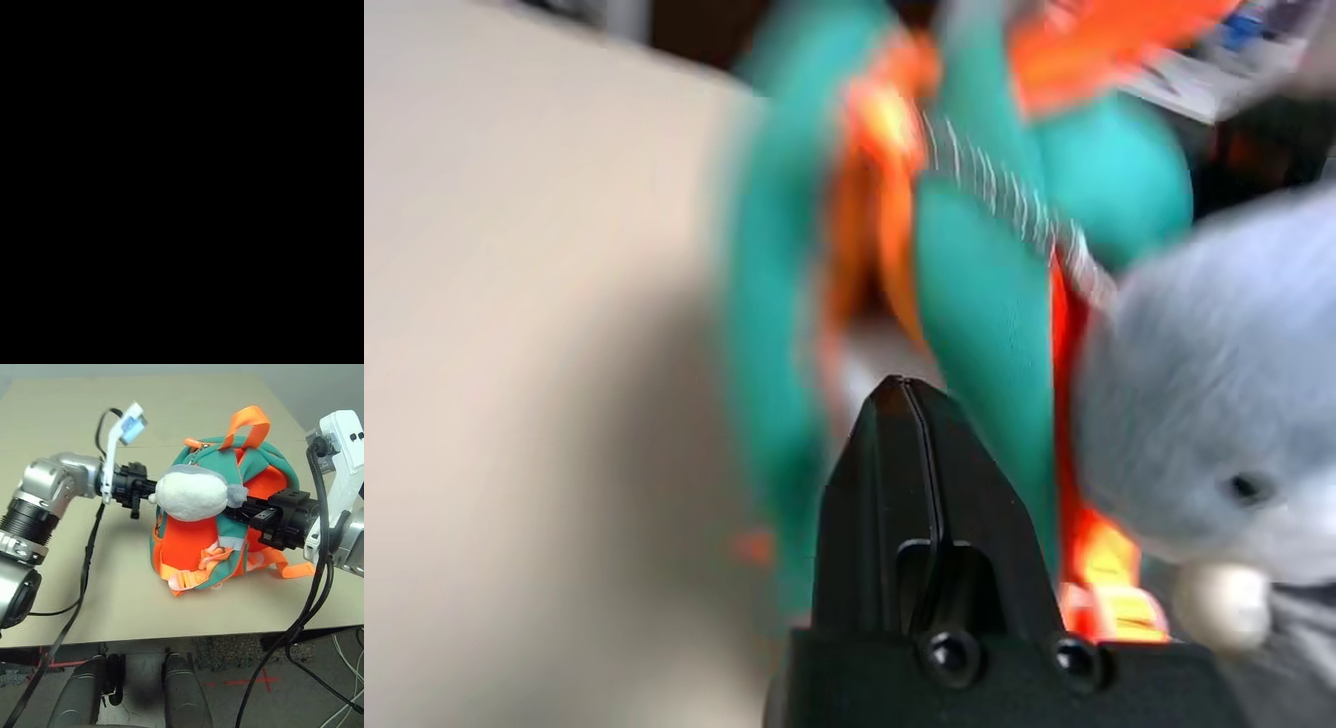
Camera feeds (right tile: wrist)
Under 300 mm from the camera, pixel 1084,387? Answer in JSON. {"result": true}
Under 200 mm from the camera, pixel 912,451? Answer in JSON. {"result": true}
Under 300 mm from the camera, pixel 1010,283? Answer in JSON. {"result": true}
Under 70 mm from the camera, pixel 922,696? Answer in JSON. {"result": true}
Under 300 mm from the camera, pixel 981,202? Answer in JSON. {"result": true}
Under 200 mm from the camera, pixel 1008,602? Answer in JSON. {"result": true}
